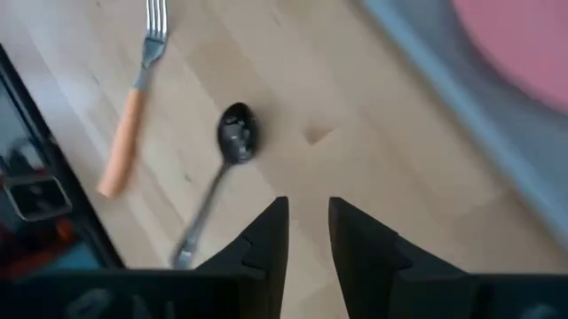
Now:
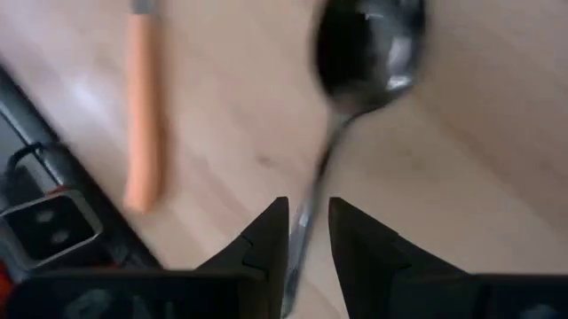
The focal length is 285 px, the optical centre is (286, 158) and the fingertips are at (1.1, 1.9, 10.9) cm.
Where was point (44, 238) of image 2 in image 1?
[31, 202]
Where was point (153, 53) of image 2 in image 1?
[138, 108]
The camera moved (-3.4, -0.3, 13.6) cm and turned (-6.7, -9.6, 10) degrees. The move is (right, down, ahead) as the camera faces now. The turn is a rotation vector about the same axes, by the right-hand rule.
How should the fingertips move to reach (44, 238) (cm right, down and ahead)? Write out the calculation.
Same point in image 1: (31, 202)
Lens distortion: small
With the camera's turn undone = (31, 202) rotated by (6.7, 9.6, -10) degrees = (116, 199)
Disparity in x = 116 − 44 = 72 px
Pixels from centre = 116 − 286 = -170 px
Depth = (focal length × move right − pixels from centre × move ahead) ÷ disparity = (285 × (-3.4) − (-170) × 13.6) ÷ 72 = (-969 − (-2312)) ÷ 72 = 1343 ÷ 72 = 18.7 cm
Right of the camera ≈ -16.1 cm
Down from the camera ≈ 5.3 cm
From the fingertips = (right, down, depth) − fingertips = (-16.1, 5.3, 18.7) − (1.1, 1.9, 10.9) = (-17.2, 3.4, 7.8) cm
Would closing now pinch that exact spot? no
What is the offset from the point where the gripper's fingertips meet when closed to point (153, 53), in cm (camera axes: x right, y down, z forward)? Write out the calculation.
Same point in image 1: (138, 108)
Lens distortion: small
With the camera's turn undone = (138, 108) rotated by (6.7, 9.6, -10) degrees = (183, 99)
Disparity in y = 99 − 53 = 46 px
Pixels from centre = 99 − 158 = -59 px
Depth = (focal length × move down − pixels from centre × move ahead) ÷ disparity = (285 × (-0.3) − (-59) × 13.6) ÷ 46 = (-85.5 − (-802.4)) ÷ 46 = 716.9 ÷ 46 = 15.6 cm
Right of the camera = (x − centre x) × depth ÷ focal length = (153 − 286) × 15.6 ÷ 285 = -7.3 cm
Down from the camera = (y − centre y) × depth ÷ focal length = (53 − 158) × 15.6 ÷ 285 = -5.7 cm
From the fingertips = (right, down, depth) − fingertips = (-7.3, -5.7, 15.6) − (1.1, 1.9, 10.9) = (-8.4, -7.6, 4.7) cm
Would closing now pinch that exact spot? no
